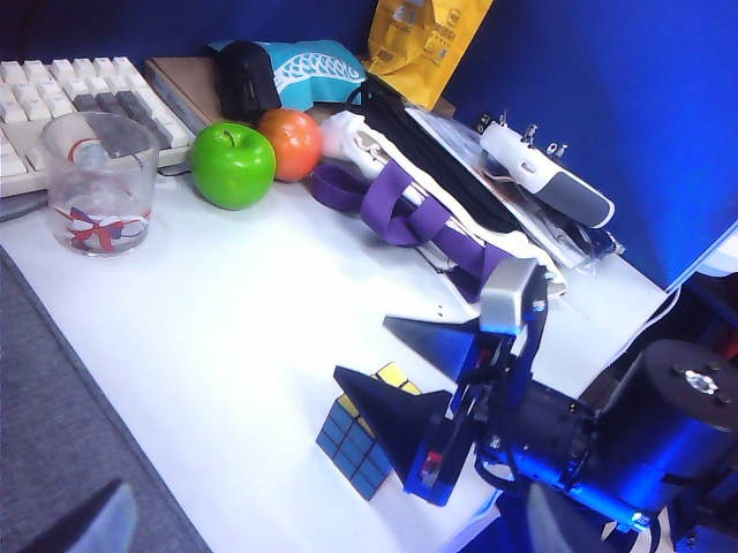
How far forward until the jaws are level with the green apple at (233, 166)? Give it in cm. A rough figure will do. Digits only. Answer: 40
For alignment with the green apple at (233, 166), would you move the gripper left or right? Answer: left
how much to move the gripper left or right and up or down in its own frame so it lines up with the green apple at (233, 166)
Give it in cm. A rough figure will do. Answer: left by 13, down by 6
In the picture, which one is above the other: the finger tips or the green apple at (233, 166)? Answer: the green apple at (233, 166)
